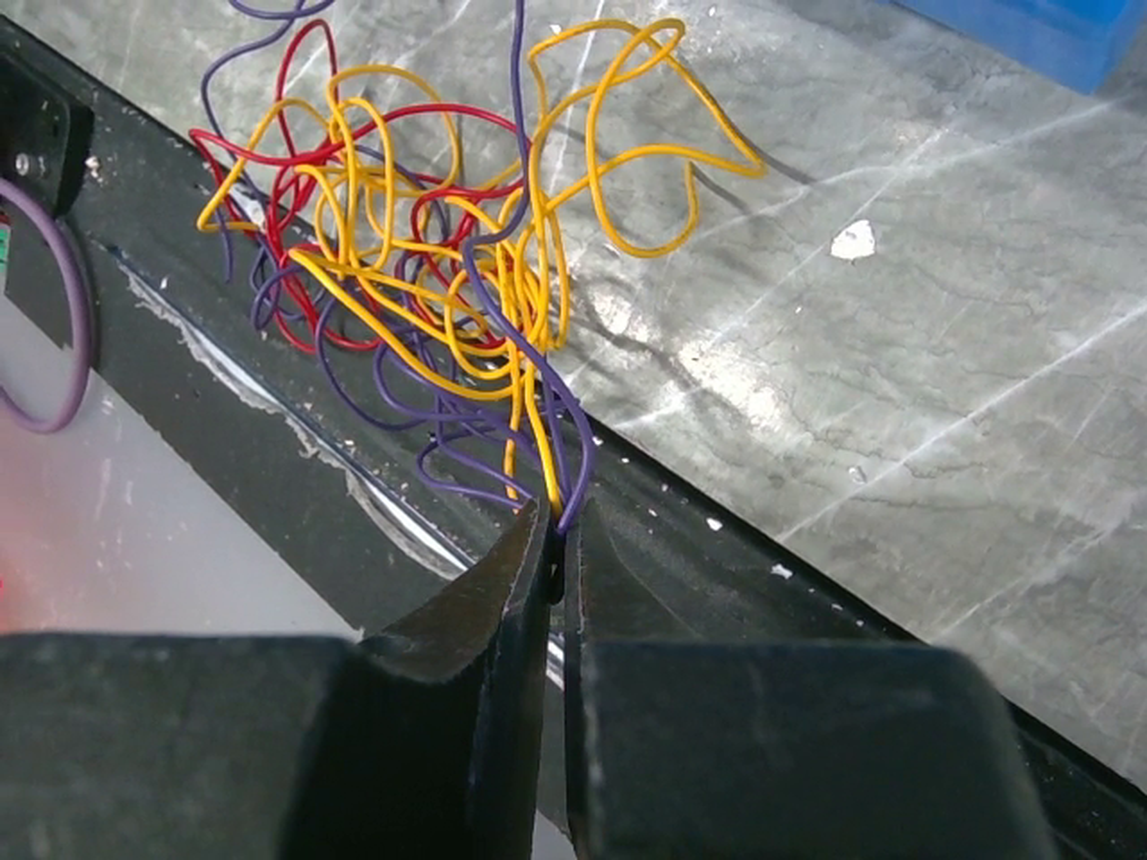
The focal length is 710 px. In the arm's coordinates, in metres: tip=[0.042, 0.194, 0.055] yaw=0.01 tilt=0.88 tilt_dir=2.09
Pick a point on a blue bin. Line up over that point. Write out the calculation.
Blue bin: pixel (1072, 40)
Where the gripper would land: (666, 472)
Gap right in the picture ≈ 0.084 m
Gap up in the picture ≈ 0.081 m
Picture right, in the arm's axes = (cos(yaw), sin(yaw)) = (cos(0.01), sin(0.01)) = (1.000, 0.010)
Picture up, in the arm's axes = (-sin(yaw), cos(yaw)) = (-0.010, 1.000)
Move = gap right · picture right + gap up · picture up = 0.084 · (1.000, 0.010) + 0.081 · (-0.010, 1.000) = (0.083, 0.082) m
Target = tip + move = (0.042, 0.194) + (0.083, 0.082) = (0.125, 0.276) m
Length of the move = √(0.083² + 0.082²) = 0.117 m
Already lined up (within 0.02 m)? 0.117 ≥ 0.02, so no
